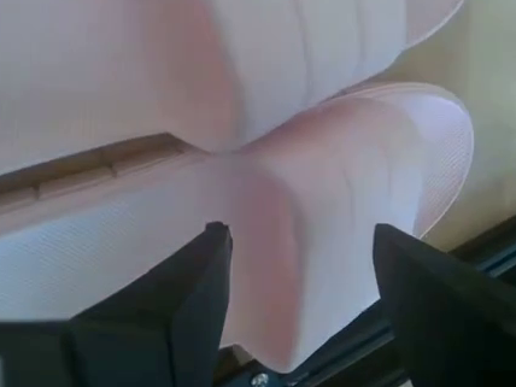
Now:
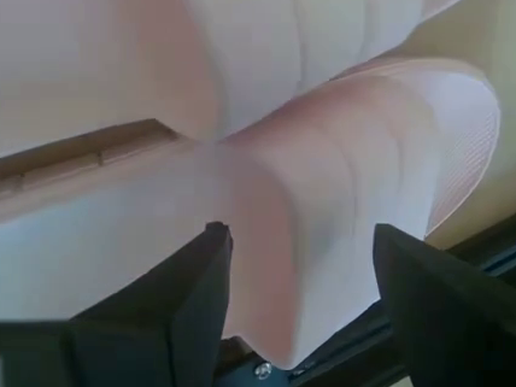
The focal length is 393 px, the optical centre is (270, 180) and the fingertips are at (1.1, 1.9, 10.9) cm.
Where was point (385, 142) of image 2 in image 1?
[376, 155]
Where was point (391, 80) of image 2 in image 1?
[379, 101]
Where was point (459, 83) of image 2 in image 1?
[438, 105]
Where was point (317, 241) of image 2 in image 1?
[317, 244]
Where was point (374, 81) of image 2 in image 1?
[364, 102]
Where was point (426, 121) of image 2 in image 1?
[411, 136]
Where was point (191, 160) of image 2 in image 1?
[201, 172]
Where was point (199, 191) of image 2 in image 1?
[205, 200]
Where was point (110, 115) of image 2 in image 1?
[124, 128]
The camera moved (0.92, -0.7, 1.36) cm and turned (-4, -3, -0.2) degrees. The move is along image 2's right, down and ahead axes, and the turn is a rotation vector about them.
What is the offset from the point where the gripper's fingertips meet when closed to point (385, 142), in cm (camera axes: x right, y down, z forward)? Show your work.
In image 1: (376, 155)
Lens distortion: small
With the camera's turn undone = (376, 155) rotated by (4, 3, 0.2) degrees = (399, 127)
Disparity in y = 127 - 142 = -15 px
Pixels from centre = 127 - 180 = -53 px
Depth = (focal length * move down - pixels from centre * move ahead) / disparity = (393 * (-0.7) - (-53) * 1.36) / (-15) = (-275.1 - (-72.08)) / (-15) = -203.02 / (-15) = 13.5 cm
Right of the camera = (x - centre x) * depth / focal length = (385 - 270) * 13.5 / 393 = 4.0 cm
Down from the camera = (y - centre y) * depth / focal length = (142 - 180) * 13.5 / 393 = -1.3 cm
Offset = (right, down, depth) - fingertips = (4.0, -1.3, 13.5) - (1.1, 1.9, 10.9) = (2.9, -3.2, 2.6) cm
Between the fingers? no
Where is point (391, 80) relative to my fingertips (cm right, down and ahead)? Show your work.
In image 1: (379, 101)
Lens distortion: small
With the camera's turn undone = (379, 101) rotated by (4, 3, 0.2) degrees = (404, 71)
Disparity in x = 404 - 391 = 13 px
Pixels from centre = 404 - 270 = 134 px
Depth = (focal length * move right - pixels from centre * move ahead) / disparity = (393 * 0.92 - 134 * 1.36) / 13 = (361.56 - 182.24) / 13 = 179.32 / 13 = 13.8 cm
Right of the camera = (x - centre x) * depth / focal length = (391 - 270) * 13.8 / 393 = 4.2 cm
Down from the camera = (y - centre y) * depth / focal length = (80 - 180) * 13.8 / 393 = -3.5 cm
Offset = (right, down, depth) - fingertips = (4.2, -3.5, 13.8) - (1.1, 1.9, 10.9) = (3.1, -5.4, 2.9) cm
Between the fingers? no
